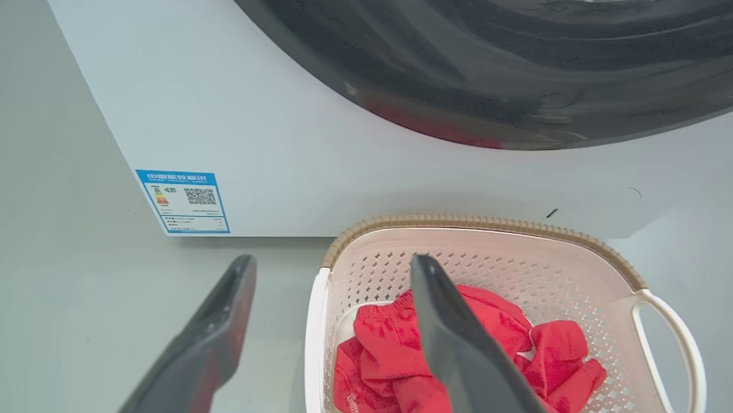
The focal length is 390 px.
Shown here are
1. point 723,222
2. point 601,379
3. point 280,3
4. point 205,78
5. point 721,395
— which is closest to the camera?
point 280,3

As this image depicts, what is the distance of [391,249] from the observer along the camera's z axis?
0.370 m

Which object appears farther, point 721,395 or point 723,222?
point 723,222

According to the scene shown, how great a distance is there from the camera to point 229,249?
1.536ft

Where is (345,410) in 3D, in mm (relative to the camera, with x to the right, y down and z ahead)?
(-18, 184, 332)

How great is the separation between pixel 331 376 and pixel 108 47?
0.306 meters

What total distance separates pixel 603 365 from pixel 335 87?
1.160 ft

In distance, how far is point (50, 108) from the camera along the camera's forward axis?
0.548 metres

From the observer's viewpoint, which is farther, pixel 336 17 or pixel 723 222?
pixel 723 222

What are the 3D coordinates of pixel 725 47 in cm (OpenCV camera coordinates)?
(24.0, -10.6, 28.1)

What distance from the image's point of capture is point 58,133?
1.719 ft

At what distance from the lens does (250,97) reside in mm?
291

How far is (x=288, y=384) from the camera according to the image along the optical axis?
0.389 meters

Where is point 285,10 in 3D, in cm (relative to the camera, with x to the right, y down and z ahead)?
(-4.4, -10.6, 22.0)

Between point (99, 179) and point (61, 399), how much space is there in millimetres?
283

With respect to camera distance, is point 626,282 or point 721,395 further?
point 721,395

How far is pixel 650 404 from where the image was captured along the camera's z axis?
12.77 inches

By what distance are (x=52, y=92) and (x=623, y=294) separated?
0.793 metres

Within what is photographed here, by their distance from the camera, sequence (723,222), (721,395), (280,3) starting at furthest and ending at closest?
(723,222)
(721,395)
(280,3)

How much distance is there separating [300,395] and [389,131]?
0.279 meters

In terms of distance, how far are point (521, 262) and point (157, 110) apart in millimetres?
353

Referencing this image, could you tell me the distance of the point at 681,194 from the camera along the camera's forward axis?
472mm

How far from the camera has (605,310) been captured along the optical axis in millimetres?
378
